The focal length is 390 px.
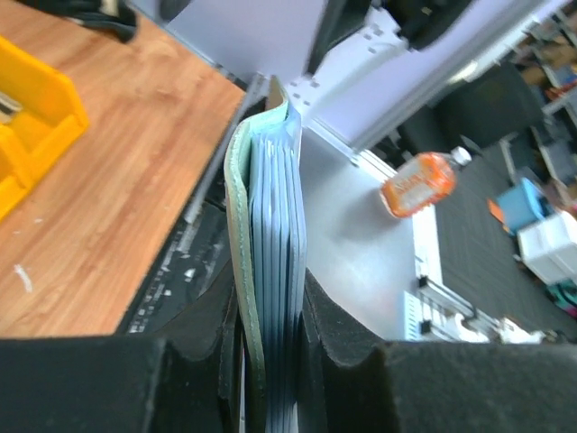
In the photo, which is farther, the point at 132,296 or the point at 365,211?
the point at 365,211

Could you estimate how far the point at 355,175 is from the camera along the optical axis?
91.9 centimetres

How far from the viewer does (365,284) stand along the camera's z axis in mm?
743

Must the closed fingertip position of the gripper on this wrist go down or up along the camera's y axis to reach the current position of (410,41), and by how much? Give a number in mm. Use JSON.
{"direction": "up", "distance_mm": 244}

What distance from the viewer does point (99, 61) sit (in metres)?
0.611

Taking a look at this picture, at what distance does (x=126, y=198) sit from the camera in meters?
0.521

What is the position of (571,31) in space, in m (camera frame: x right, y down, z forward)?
(3.642, -2.390, 5.118)

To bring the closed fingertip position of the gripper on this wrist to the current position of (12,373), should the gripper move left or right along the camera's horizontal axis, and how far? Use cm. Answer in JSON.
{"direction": "left", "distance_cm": 1.7}

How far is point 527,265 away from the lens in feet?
10.910

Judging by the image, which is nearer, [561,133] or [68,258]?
[68,258]

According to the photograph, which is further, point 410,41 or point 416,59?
point 416,59

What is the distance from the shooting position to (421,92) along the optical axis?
0.824 metres

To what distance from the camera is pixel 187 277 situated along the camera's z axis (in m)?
0.520

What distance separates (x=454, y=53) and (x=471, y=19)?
0.065 metres

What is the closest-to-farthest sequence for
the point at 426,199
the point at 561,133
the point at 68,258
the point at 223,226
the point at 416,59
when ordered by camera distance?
1. the point at 68,258
2. the point at 223,226
3. the point at 416,59
4. the point at 426,199
5. the point at 561,133

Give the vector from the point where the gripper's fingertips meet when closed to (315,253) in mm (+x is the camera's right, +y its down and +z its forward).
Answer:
(54, 45, 550)

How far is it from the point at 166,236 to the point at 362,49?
366 mm

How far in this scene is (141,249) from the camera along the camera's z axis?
0.499m

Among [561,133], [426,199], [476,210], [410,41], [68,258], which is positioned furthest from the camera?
[561,133]

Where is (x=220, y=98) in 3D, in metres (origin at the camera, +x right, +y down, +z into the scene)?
(-0.133, -0.228, 0.751)

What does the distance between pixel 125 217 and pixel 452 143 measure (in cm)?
241.1

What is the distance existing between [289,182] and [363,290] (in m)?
0.668

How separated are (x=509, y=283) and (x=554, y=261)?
41.3 cm

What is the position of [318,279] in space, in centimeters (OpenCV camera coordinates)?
(5.1, 10.8, 67.1)

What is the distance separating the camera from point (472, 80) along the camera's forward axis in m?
2.689

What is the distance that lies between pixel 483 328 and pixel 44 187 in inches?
35.07

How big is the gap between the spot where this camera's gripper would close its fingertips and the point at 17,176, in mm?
387
